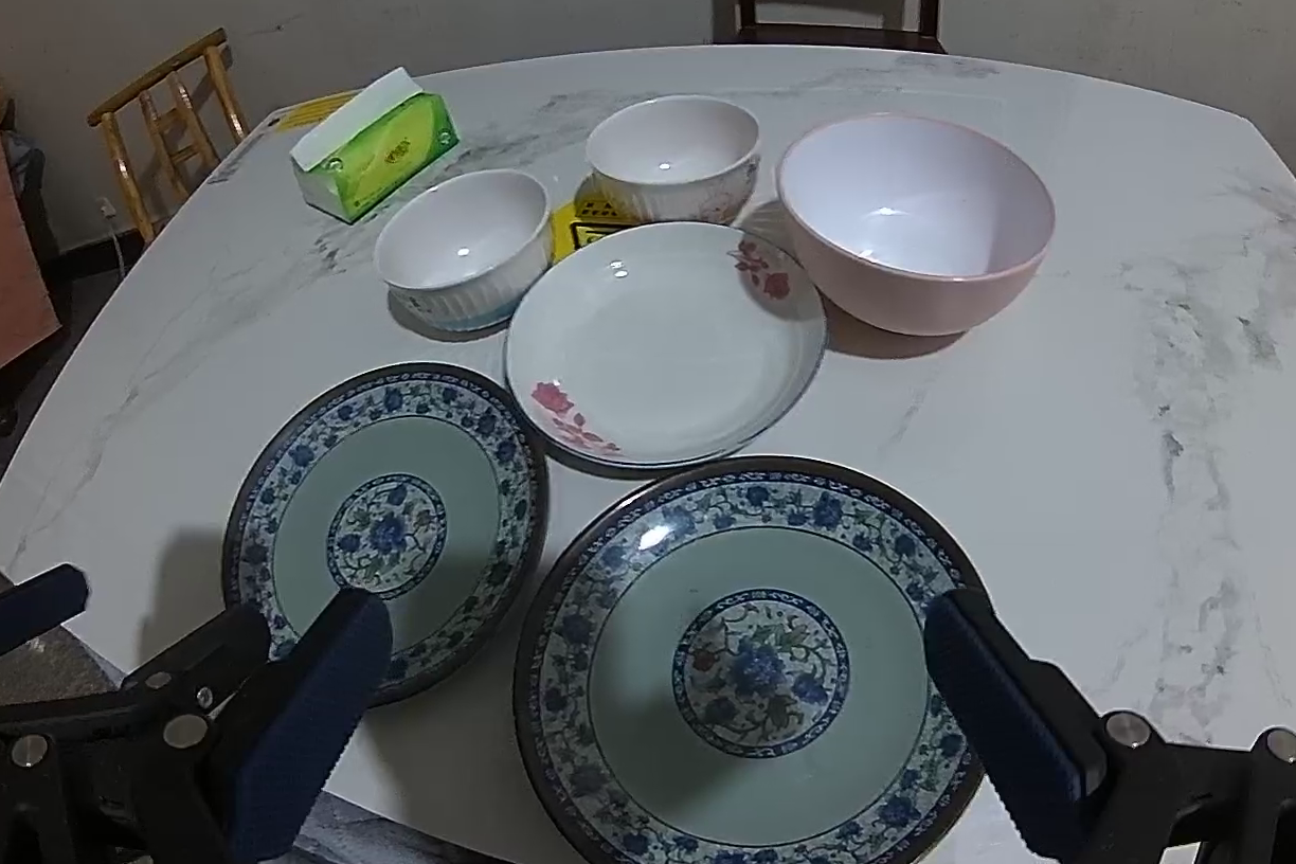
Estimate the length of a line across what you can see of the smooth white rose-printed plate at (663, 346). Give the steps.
Physical size ≈ 16.9 cm
Edge pixels: (507, 345), (824, 345)
Size in the image = 824 - 507 = 317 px
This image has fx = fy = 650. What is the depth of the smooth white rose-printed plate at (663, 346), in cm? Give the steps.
Distance = focal length * physical size / size in the image = 650 * 16.9 / 317 = 34.7 cm
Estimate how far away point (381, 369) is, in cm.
36.2
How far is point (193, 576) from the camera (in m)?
0.318
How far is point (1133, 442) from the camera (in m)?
0.284
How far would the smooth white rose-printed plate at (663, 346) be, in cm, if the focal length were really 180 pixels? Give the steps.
Distance = focal length * physical size / size in the image = 180 * 16.9 / 317 = 9.6 cm
